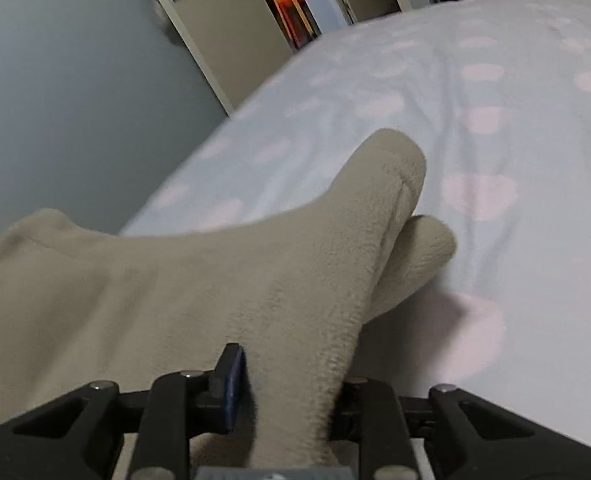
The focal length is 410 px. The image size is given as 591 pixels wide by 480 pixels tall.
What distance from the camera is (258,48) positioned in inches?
78.30

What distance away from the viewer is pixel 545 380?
15.3 centimetres

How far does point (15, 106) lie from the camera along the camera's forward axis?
1.106m

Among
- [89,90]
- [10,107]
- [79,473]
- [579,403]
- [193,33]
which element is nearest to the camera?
[79,473]

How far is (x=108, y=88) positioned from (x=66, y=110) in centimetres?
19.9

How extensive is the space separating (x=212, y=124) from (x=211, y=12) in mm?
550

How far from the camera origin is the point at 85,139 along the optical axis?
1322 millimetres

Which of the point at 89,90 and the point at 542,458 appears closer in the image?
the point at 542,458

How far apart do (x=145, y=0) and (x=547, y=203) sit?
1.777 meters

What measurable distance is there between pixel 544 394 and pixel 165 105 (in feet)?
5.586

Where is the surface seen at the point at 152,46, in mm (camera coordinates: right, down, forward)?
(-589, -820, 1525)

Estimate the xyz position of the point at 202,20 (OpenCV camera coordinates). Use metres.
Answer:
(-0.404, -0.984, 1.624)

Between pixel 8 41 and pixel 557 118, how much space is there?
5.080 ft

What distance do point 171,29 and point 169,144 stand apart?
1.775 ft

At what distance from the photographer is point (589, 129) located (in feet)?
0.840

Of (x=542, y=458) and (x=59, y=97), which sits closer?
(x=542, y=458)

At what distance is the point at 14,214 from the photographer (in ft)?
3.690

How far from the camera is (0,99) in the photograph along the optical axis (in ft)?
3.484

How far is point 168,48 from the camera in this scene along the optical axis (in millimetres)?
1587

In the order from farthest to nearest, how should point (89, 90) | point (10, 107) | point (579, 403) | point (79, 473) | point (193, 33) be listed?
point (193, 33) → point (89, 90) → point (10, 107) → point (579, 403) → point (79, 473)

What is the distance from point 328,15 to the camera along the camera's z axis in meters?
2.997

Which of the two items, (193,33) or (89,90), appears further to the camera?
(193,33)

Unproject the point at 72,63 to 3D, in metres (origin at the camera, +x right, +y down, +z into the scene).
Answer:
(-0.809, -0.661, 1.258)
